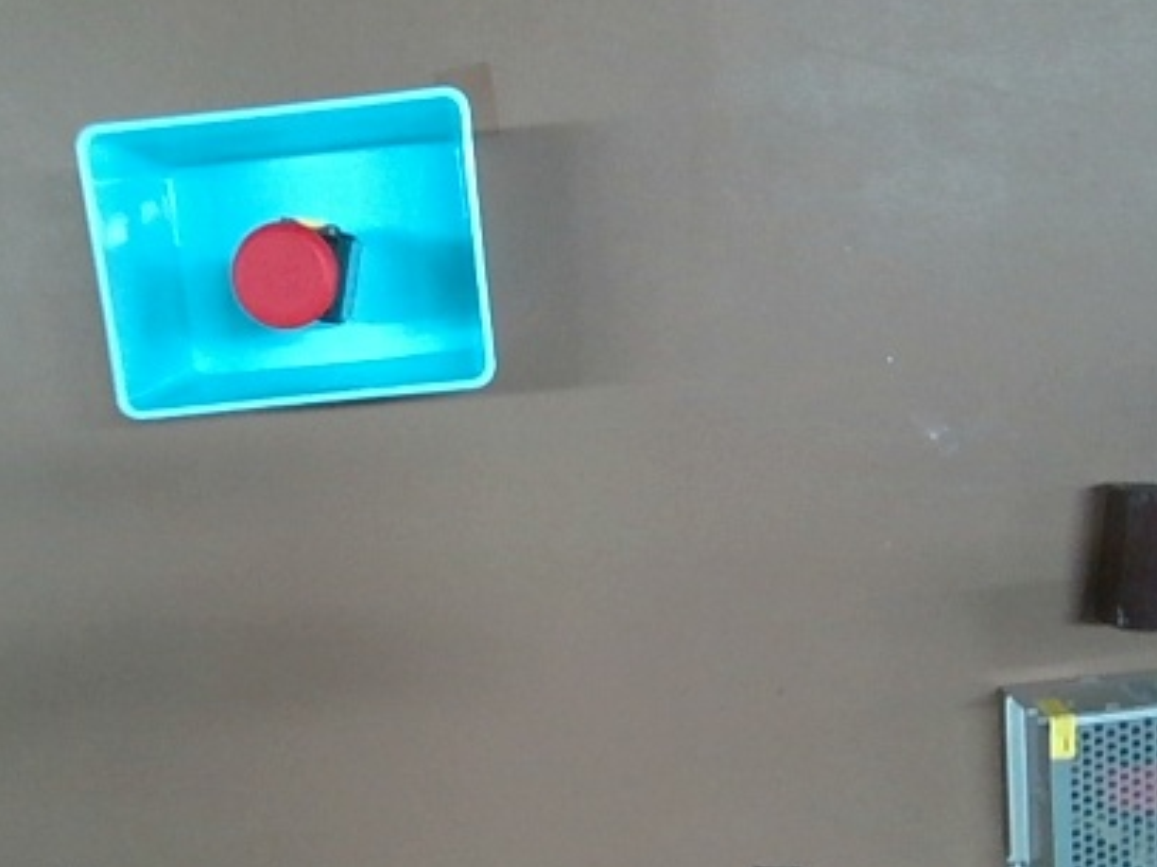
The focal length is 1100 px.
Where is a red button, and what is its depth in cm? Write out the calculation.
Position in the image: (287, 276)
Opposite edges: (231, 274), (347, 274)
Apparent size = 347 - 231 = 116 px
Actual size ≈ 4.2 cm
Distance from the camera = focal length * actual size / apparent size = 1100 * 4.2 / 116 = 39.8 cm
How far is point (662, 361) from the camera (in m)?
0.476
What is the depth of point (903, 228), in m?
0.463
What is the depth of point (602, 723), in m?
0.509
